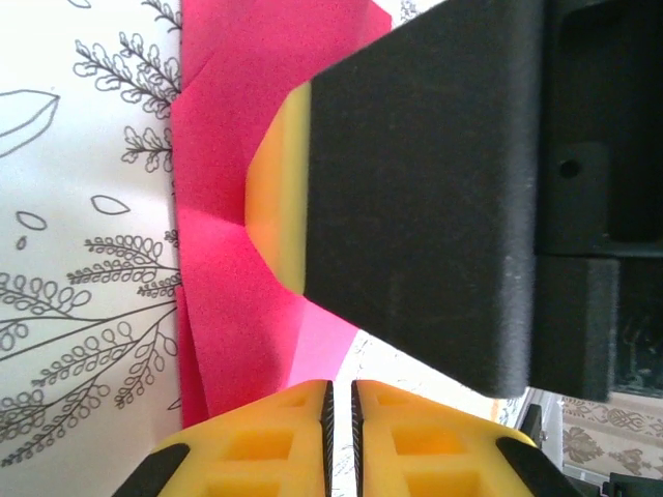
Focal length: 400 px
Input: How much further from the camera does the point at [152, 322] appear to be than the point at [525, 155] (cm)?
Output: 3.2cm
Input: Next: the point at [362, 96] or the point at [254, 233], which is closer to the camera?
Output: the point at [362, 96]
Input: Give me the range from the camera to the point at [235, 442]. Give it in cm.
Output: 6.8cm
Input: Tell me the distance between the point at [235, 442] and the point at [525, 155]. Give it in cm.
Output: 6.4cm
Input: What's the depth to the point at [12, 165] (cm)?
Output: 6.5cm
